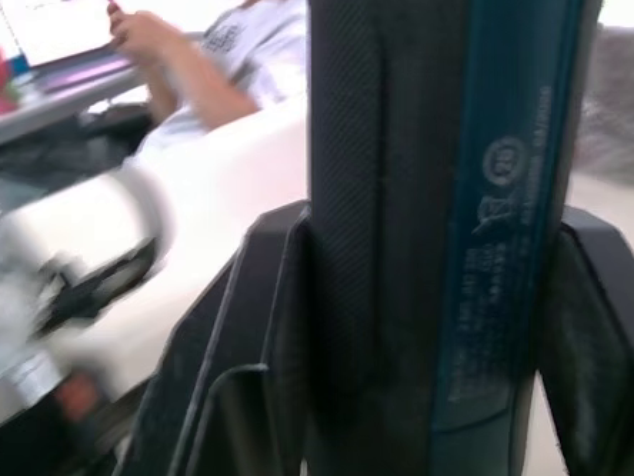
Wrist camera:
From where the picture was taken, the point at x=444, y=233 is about 6.6 cm away.
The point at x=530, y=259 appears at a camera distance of 7.0 cm.
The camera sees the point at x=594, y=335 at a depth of 6.3 cm.
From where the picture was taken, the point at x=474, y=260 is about 6.8 cm away.
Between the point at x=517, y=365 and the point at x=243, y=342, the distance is 3.9 cm.
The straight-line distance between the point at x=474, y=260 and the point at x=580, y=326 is 1.5 cm.
